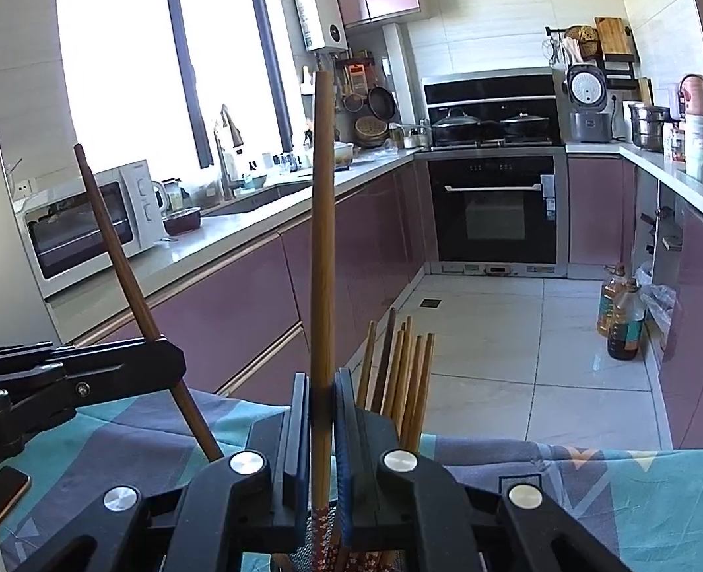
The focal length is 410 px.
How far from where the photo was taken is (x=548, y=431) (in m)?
1.208

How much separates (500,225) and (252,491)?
2.350 meters

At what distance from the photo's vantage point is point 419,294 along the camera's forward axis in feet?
7.630

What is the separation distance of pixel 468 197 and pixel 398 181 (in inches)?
17.63

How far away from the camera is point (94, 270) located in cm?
84.3

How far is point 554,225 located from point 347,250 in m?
1.251

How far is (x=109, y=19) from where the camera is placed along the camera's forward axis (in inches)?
45.78

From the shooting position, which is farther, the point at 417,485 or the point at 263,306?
the point at 263,306

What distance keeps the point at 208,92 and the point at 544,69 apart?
195.9cm

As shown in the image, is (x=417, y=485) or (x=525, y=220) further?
(x=525, y=220)

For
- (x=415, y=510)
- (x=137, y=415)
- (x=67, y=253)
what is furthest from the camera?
(x=67, y=253)

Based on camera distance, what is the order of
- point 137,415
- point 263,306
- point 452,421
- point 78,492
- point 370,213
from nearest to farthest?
point 78,492
point 137,415
point 263,306
point 452,421
point 370,213

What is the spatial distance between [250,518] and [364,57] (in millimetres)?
2947

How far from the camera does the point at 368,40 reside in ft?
8.108

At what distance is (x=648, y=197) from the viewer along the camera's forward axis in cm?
142.2

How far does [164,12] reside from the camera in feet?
4.611

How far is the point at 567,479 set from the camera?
0.942 feet

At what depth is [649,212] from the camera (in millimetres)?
1434

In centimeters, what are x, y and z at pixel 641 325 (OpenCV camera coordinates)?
(119.9, 15.8, 135.1)

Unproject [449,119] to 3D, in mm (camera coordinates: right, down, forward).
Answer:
(605, -997, 2266)

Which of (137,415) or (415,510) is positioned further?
(137,415)

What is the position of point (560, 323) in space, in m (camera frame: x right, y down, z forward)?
(1.011, 0.180, 1.766)

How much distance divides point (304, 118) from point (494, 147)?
1.092m
